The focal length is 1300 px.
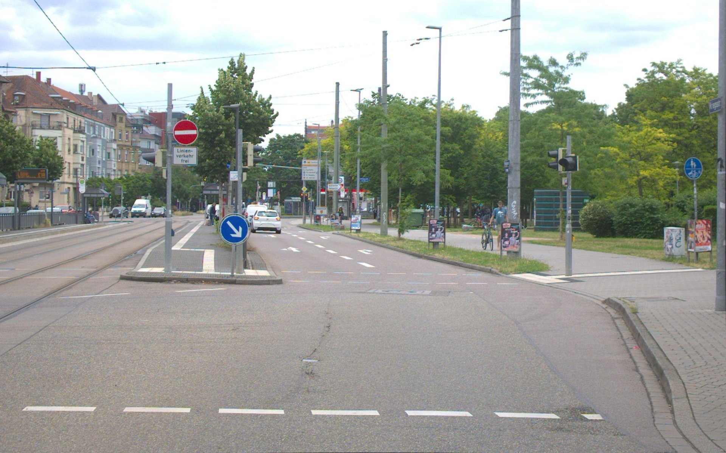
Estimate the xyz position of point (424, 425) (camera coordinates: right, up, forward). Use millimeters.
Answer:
(465, -1470, 9396)

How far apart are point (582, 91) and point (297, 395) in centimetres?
5017

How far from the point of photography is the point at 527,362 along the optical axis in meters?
13.9

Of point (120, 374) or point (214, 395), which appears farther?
point (120, 374)

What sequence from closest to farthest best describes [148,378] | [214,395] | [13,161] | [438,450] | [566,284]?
[438,450], [214,395], [148,378], [566,284], [13,161]

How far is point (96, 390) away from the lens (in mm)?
10816

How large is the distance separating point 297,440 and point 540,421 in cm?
214

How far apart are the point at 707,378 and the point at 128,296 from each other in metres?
13.2

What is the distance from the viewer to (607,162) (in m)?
60.7

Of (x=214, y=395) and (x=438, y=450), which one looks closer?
(x=438, y=450)

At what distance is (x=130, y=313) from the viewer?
18991 mm

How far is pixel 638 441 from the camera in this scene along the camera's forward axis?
30.0 ft

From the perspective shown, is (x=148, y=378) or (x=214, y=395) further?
(x=148, y=378)

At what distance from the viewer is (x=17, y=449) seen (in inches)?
319

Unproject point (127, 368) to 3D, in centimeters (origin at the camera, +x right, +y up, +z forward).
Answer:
(-222, -139, 1235)

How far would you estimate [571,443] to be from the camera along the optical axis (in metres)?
8.84

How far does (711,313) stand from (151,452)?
12641 millimetres

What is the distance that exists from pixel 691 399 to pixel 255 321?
28.3 ft

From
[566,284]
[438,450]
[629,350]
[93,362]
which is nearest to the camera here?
[438,450]

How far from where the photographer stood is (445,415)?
9872 millimetres

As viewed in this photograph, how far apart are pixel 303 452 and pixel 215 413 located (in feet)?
5.18

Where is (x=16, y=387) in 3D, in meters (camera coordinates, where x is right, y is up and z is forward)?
(-2.90, -1.38, 10.92)

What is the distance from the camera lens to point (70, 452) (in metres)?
8.00
